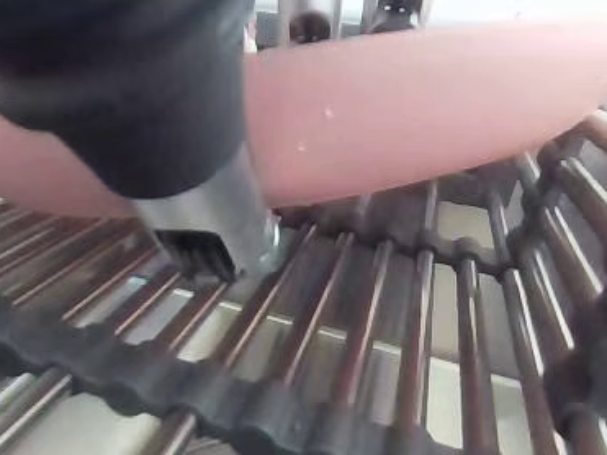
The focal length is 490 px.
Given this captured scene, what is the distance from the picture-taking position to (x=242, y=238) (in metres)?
0.083

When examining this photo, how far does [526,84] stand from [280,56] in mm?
41

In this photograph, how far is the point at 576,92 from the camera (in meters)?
0.089

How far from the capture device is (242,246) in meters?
0.085

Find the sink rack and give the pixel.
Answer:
[234,416]

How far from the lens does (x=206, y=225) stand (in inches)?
2.94

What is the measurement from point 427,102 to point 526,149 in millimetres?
25

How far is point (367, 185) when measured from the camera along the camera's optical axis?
98 millimetres

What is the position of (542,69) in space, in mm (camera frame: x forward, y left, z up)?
(85, -39, 26)

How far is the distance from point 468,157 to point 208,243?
0.168 feet

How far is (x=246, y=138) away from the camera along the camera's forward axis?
77 mm

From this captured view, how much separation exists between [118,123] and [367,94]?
46 millimetres

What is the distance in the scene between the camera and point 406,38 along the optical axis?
0.081m

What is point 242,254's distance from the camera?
8.6cm

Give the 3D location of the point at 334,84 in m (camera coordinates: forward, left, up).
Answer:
(0.083, -0.005, 0.024)
